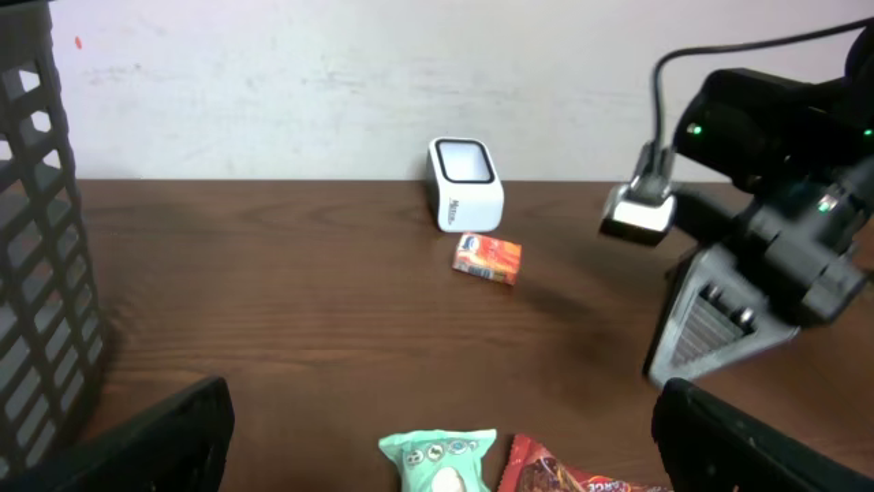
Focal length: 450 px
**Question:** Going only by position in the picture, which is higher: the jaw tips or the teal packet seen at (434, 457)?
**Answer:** the jaw tips

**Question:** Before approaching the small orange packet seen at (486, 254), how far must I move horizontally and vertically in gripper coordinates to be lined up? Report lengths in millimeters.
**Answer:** right by 54 mm; down by 165 mm

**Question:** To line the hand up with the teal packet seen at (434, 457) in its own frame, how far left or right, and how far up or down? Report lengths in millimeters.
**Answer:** left by 3 mm; down by 190 mm

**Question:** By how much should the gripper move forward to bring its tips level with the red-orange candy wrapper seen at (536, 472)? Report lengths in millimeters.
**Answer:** 152 mm

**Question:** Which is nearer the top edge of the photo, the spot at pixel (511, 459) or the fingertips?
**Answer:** the fingertips

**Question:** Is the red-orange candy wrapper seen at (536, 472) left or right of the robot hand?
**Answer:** right

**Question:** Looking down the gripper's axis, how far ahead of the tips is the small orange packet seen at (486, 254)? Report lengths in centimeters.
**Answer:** 39.1 cm

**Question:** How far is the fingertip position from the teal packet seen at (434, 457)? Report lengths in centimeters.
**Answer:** 23.5 cm

